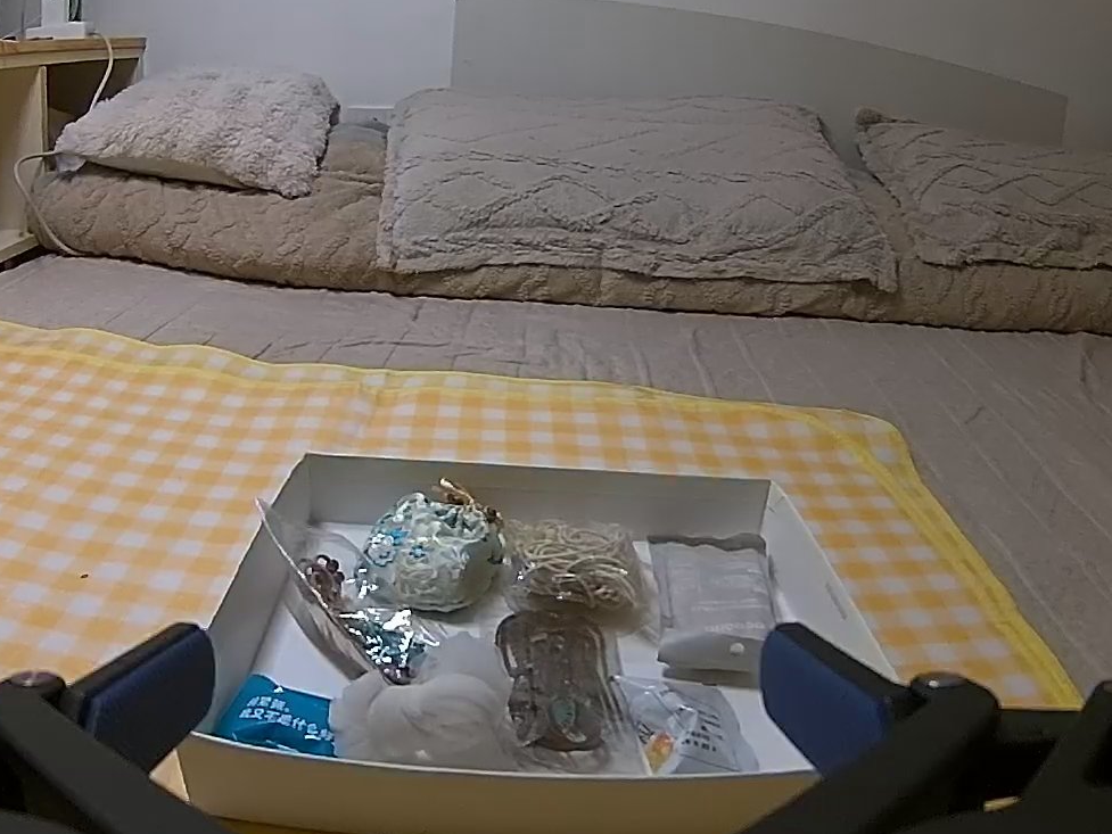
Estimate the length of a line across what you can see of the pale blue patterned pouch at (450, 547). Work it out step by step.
Physical size ≈ 8.3 cm
Opposite edges: (362, 547), (504, 547)
Size in the image = 504 - 362 = 142 px
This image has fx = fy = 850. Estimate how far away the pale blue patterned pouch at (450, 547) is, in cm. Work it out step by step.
Distance from the camera = focal length · physical size / size in the image = 850 · 8.3 / 142 = 49.7 cm
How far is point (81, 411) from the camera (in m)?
0.680
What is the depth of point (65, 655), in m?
0.405
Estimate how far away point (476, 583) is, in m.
0.471
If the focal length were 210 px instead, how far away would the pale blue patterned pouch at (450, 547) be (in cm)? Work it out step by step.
Distance from the camera = focal length · physical size / size in the image = 210 · 8.3 / 142 = 12.3 cm
